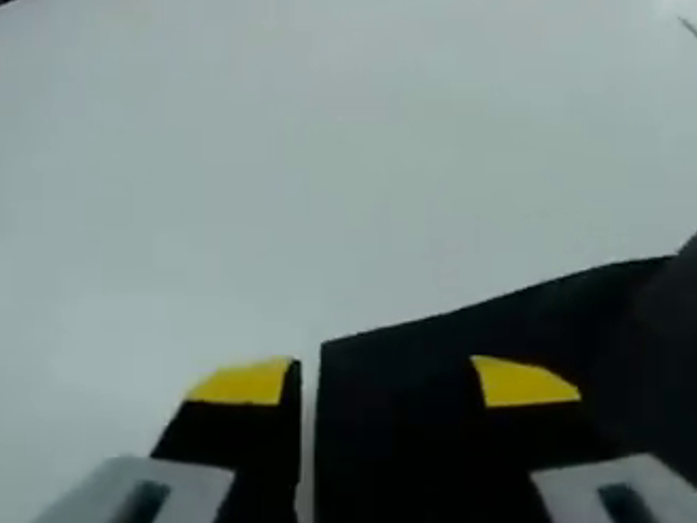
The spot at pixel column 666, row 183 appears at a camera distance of 176 mm.
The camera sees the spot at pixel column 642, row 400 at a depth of 114 mm.
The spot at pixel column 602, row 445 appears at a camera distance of 69 mm.
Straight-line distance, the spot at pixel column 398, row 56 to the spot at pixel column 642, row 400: 257 mm.
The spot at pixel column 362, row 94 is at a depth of 252 mm.
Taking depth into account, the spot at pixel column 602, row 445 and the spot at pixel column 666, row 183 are 167 mm apart.
